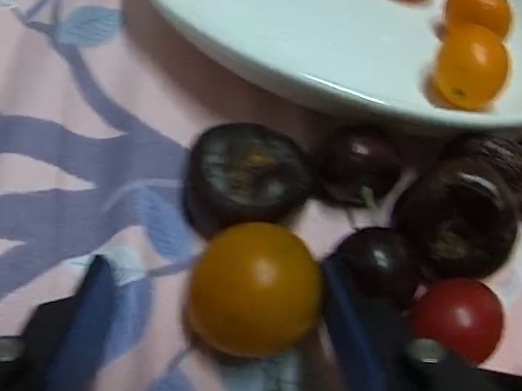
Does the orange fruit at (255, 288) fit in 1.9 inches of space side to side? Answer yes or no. Yes.
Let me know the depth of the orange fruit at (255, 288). The camera is 10.3 centimetres from the orange fruit at (255, 288).
